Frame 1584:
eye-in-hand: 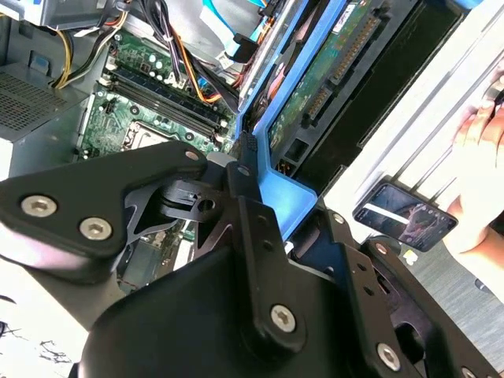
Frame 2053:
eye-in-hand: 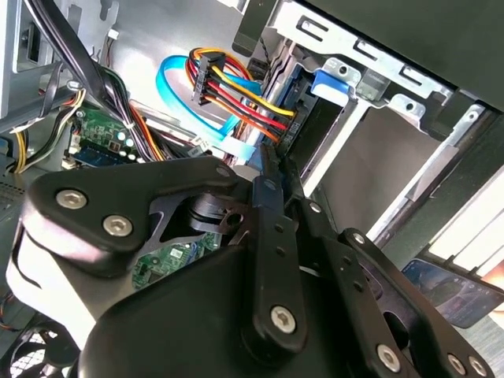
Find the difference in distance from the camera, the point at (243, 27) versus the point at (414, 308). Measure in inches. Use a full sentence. Compared with the point at (414, 308), the point at (243, 27) is farther from the lens by 1 inch.
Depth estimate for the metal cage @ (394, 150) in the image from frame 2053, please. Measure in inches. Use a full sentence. The distance between the lens and the metal cage @ (394, 150) in the image from frame 2053 is 8 inches.
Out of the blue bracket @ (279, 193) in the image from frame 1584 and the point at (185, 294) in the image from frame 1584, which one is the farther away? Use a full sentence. Of the pair the blue bracket @ (279, 193) in the image from frame 1584 and the point at (185, 294) in the image from frame 1584, the one farther out is the blue bracket @ (279, 193) in the image from frame 1584.
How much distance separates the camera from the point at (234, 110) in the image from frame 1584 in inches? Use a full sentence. The point at (234, 110) in the image from frame 1584 has a depth from the camera of 13 inches.
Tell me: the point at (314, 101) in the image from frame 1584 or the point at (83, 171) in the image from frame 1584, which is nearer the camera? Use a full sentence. Comparing the point at (314, 101) in the image from frame 1584 with the point at (83, 171) in the image from frame 1584, the nearer to the camera is the point at (83, 171) in the image from frame 1584.
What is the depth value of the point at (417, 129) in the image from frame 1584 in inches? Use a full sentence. By my estimate, the point at (417, 129) in the image from frame 1584 is 17 inches from the camera.
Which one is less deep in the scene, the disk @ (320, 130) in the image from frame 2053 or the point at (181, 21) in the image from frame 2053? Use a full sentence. Between the disk @ (320, 130) in the image from frame 2053 and the point at (181, 21) in the image from frame 2053, the one more in the foreground is the disk @ (320, 130) in the image from frame 2053.
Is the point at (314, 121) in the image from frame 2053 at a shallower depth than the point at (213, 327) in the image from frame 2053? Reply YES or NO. NO
